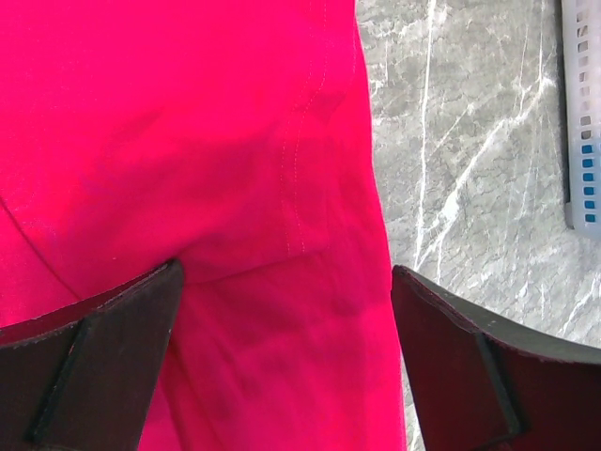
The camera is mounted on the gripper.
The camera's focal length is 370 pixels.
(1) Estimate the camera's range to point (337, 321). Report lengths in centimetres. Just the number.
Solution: 18.3
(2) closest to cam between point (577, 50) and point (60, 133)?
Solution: point (60, 133)
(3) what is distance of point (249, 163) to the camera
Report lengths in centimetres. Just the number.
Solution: 15.7
